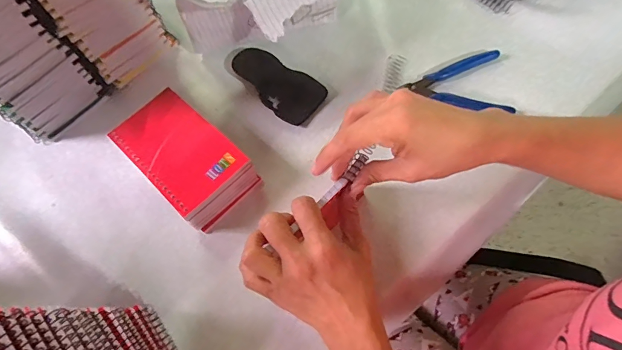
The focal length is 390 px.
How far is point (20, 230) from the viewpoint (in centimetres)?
41.7

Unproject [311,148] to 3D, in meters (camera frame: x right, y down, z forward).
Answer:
(0.001, -0.029, 0.426)

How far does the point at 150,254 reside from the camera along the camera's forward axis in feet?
1.286

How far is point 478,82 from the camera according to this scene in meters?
0.437

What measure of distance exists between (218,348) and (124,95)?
0.321 metres

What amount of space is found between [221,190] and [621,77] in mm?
448

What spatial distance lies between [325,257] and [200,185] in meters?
0.150

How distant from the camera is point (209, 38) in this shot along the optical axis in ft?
1.475

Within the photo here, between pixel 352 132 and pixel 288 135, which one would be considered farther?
pixel 288 135

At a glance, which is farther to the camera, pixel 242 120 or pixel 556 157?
pixel 242 120

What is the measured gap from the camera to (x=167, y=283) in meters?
0.380

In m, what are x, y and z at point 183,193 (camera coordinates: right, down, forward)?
(-0.120, 0.017, 0.367)

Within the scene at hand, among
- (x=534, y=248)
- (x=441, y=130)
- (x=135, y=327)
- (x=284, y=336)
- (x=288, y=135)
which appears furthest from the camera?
(x=534, y=248)

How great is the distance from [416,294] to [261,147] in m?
0.275

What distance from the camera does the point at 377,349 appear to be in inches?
11.67

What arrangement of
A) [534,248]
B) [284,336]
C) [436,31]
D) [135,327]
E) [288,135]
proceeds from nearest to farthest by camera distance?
[135,327], [284,336], [288,135], [436,31], [534,248]

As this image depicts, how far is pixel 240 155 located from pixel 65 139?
0.226 m

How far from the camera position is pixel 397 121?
268mm

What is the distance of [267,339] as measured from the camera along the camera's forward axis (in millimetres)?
356

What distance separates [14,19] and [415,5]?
0.432 m

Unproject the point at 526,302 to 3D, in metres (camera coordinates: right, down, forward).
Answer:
(0.236, 0.140, 0.425)

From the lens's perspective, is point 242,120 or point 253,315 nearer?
point 253,315

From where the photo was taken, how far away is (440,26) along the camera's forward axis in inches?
18.87
